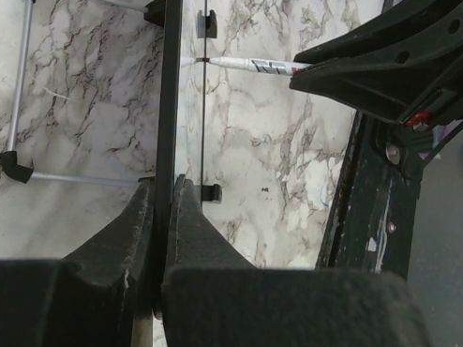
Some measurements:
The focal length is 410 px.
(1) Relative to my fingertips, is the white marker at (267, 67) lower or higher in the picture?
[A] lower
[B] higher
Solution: B
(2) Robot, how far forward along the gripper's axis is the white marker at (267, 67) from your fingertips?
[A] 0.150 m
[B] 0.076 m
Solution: A
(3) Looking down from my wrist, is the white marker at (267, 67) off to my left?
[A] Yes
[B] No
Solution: B
